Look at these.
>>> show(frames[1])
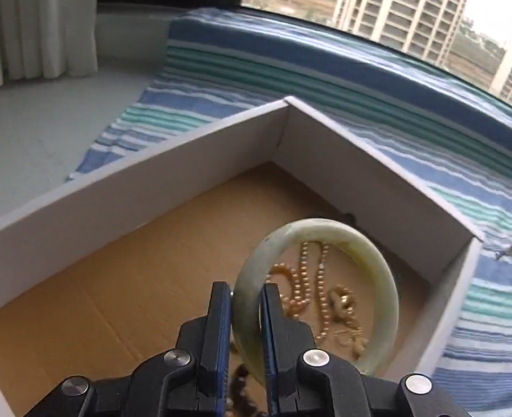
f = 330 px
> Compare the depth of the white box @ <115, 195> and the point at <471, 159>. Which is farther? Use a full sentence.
As for the white box @ <115, 195> and the point at <471, 159>, the farther away is the point at <471, 159>.
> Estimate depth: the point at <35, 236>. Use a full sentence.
The camera is separated from the point at <35, 236> by 238 mm.
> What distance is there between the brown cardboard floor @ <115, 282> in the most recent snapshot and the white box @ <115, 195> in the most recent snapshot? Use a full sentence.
The 3D distance between the brown cardboard floor @ <115, 282> in the most recent snapshot and the white box @ <115, 195> in the most recent snapshot comes to 84 mm.
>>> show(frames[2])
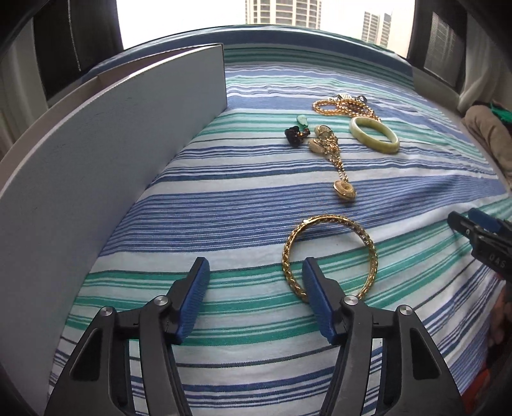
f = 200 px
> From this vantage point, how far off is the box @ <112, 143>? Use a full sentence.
From where the picture was taken, the box @ <112, 143> is about 113 mm away.
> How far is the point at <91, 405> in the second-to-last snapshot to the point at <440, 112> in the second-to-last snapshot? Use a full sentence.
The actual distance between the point at <91, 405> in the second-to-last snapshot and the point at <440, 112> in the second-to-last snapshot is close to 740 mm.
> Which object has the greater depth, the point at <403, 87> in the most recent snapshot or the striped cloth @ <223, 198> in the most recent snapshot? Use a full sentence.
When the point at <403, 87> in the most recent snapshot and the striped cloth @ <223, 198> in the most recent snapshot are compared by camera distance, the farther is the point at <403, 87> in the most recent snapshot.
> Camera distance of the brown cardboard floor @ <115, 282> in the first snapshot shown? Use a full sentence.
Looking through the camera, the brown cardboard floor @ <115, 282> in the first snapshot shown is about 298 mm away.
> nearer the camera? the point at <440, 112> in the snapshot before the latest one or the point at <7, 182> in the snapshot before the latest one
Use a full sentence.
Of the two, the point at <440, 112> in the snapshot before the latest one and the point at <7, 182> in the snapshot before the latest one, the one nearest the camera is the point at <7, 182> in the snapshot before the latest one.
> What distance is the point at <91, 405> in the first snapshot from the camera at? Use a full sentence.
The camera is separated from the point at <91, 405> in the first snapshot by 61 mm.
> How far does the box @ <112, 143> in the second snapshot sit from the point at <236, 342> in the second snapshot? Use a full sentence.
The actual distance between the point at <236, 342> in the second snapshot and the box @ <112, 143> in the second snapshot is close to 159 mm.
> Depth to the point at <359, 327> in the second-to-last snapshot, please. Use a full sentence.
From the look of it, the point at <359, 327> in the second-to-last snapshot is 318 mm from the camera.
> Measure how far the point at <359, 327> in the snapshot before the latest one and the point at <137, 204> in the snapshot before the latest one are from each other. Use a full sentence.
A straight line from the point at <359, 327> in the snapshot before the latest one to the point at <137, 204> in the snapshot before the latest one would be 259 mm long.
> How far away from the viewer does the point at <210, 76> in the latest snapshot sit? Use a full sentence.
The point at <210, 76> in the latest snapshot has a depth from the camera of 194 mm.
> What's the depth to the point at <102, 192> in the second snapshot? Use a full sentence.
The point at <102, 192> in the second snapshot has a depth from the camera of 118 mm.
